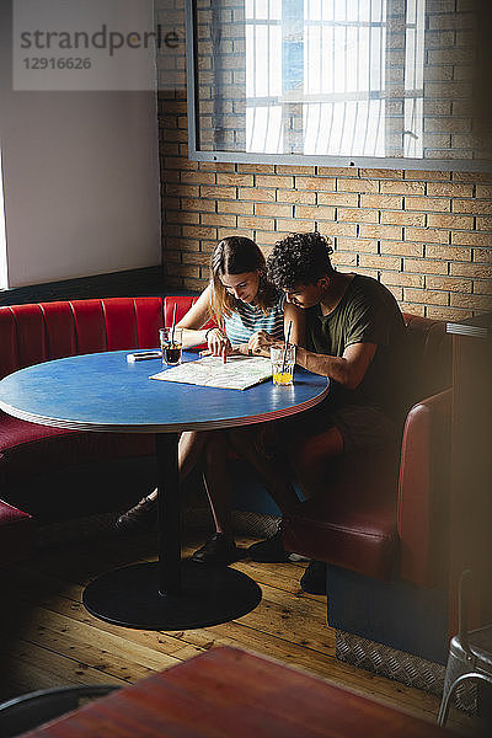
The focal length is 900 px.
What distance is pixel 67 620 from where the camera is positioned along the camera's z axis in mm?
2768

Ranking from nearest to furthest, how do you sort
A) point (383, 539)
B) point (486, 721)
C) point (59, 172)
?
point (486, 721)
point (383, 539)
point (59, 172)

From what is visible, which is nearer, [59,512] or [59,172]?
[59,512]

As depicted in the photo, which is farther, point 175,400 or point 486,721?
point 175,400

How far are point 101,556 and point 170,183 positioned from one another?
193 centimetres

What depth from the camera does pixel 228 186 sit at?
4.11 meters

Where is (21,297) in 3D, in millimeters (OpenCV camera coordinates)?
(-948, -304, 3816)

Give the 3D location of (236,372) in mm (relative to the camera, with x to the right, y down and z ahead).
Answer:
(-29, 10, 2816)

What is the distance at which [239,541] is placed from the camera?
3.35 meters

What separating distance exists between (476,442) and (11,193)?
8.13ft

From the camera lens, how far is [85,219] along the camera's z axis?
4.11m

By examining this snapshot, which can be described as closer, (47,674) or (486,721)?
(486,721)

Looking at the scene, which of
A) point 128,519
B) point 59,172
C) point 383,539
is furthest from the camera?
point 59,172

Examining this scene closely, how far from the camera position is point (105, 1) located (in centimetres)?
398

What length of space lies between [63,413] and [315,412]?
0.92 metres

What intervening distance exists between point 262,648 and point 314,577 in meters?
0.41

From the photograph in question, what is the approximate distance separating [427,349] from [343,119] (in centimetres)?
110

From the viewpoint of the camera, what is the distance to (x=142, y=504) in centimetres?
323

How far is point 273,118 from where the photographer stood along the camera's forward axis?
3.84 meters

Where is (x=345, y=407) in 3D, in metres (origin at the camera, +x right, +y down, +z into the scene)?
(0.32, 0.13, 2.95)

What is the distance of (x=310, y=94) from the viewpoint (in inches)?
145

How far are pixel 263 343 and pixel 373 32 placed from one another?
4.46 feet

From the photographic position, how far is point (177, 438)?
8.86 ft
